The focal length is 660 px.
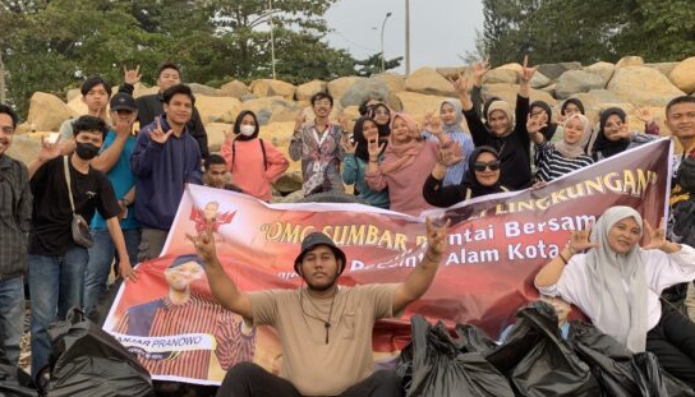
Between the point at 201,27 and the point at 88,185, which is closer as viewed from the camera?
the point at 88,185

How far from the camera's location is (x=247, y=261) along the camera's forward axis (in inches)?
169

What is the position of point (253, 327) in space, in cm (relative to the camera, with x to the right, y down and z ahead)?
(-55, 75, 385)

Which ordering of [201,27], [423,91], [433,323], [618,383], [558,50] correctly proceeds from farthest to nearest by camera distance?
[558,50], [201,27], [423,91], [433,323], [618,383]

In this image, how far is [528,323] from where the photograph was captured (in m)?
3.31

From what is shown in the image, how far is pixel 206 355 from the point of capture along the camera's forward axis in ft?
12.9

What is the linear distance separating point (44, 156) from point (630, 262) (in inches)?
135

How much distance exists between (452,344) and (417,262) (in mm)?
924

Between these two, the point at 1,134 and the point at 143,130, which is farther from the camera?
the point at 143,130

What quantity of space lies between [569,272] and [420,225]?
983 millimetres

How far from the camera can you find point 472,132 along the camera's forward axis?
529cm

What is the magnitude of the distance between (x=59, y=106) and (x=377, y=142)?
10.9 metres

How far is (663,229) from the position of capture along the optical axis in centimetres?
395

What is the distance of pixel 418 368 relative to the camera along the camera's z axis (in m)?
3.22

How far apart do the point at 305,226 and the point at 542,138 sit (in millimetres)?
2407

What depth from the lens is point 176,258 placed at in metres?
4.28

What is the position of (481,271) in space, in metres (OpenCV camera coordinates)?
(0.82, 0.45, 4.07)

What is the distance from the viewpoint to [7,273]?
3682 millimetres

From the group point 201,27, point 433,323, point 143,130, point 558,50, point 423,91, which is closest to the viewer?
point 433,323

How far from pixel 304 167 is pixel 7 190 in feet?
9.75

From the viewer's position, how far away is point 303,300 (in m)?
3.56

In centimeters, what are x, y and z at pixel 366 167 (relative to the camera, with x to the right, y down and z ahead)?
(16, -26, 562)
